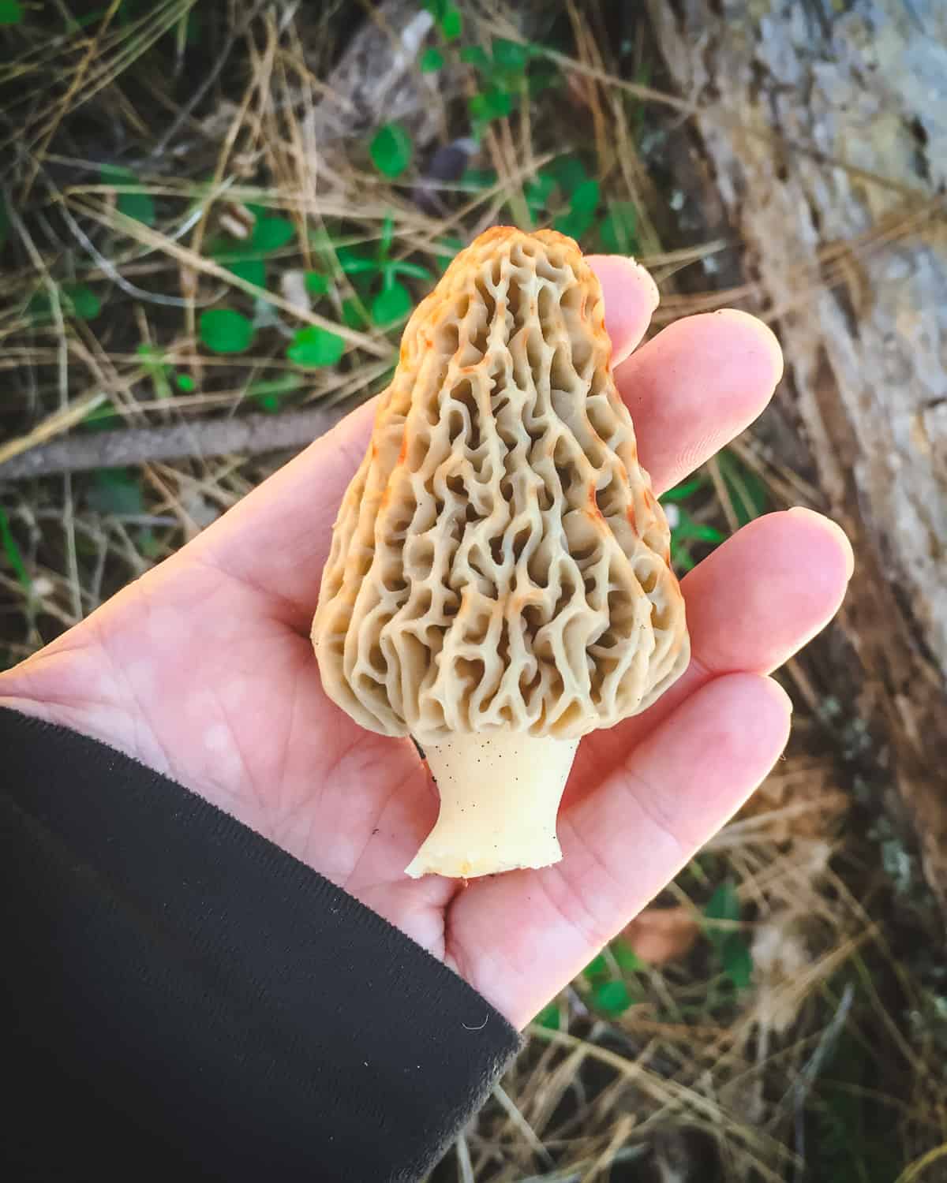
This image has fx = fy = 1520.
The actual length of the morel mushroom near 502,554 is close to 3.7 inches.
Edge to edge, the morel mushroom near 502,554 spans 1.9 inches.
